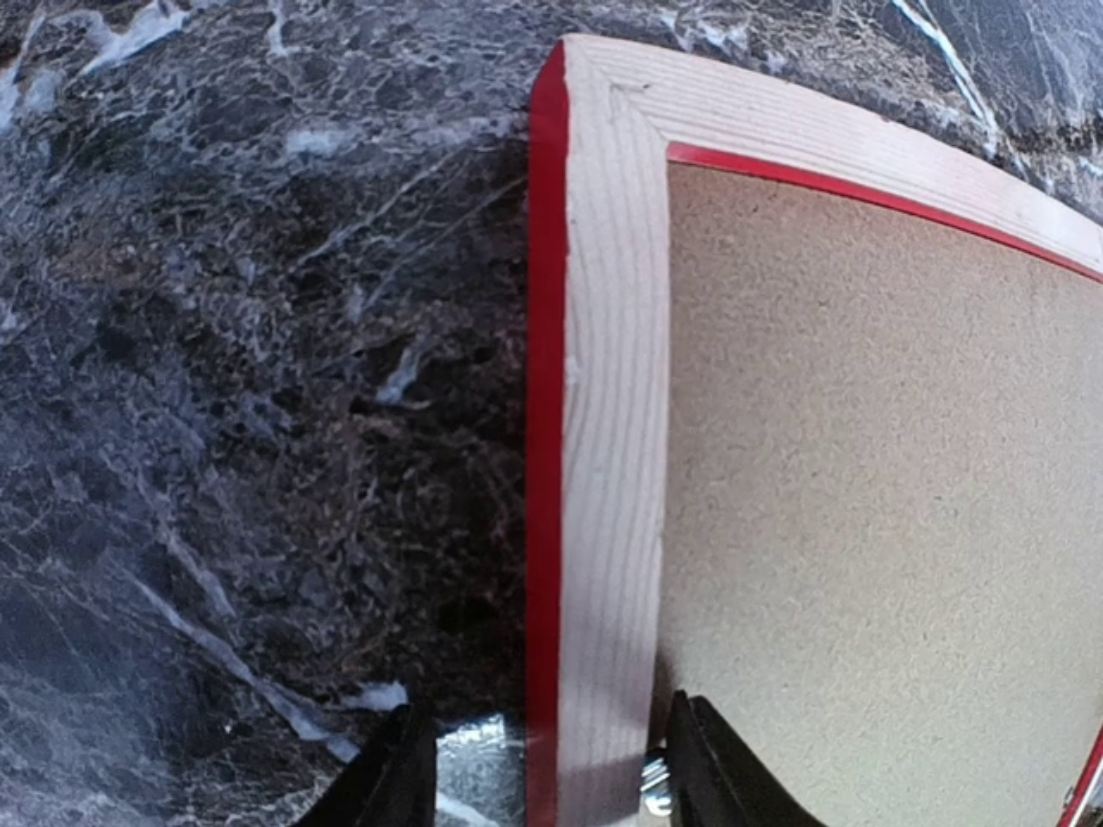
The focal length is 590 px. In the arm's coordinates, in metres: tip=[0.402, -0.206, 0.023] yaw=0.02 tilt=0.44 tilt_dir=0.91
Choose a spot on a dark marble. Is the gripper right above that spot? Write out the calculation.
Dark marble: at (262, 198)
Spot straight below the gripper: (550, 729)
Gap right in the image: about -0.042 m
Gap up in the image: about 0.089 m
Image right, in the arm's axes = (cos(yaw), sin(yaw)) = (cos(0.02), sin(0.02)) = (1.000, 0.020)
Image up, in the arm's axes = (-sin(yaw), cos(yaw)) = (-0.020, 1.000)
Move = gap right * image right + gap up * image up = -0.042 * (1.000, 0.020) + 0.089 * (-0.020, 1.000) = (-0.044, 0.088) m
New position = tip + move = (0.402, -0.206) + (-0.044, 0.088) = (0.358, -0.118) m
Length of the move = sqrt((-0.044)^2 + 0.088^2) = 0.098 m
Lined up (within 0.02 m)? 0.098 >= 0.02, so no
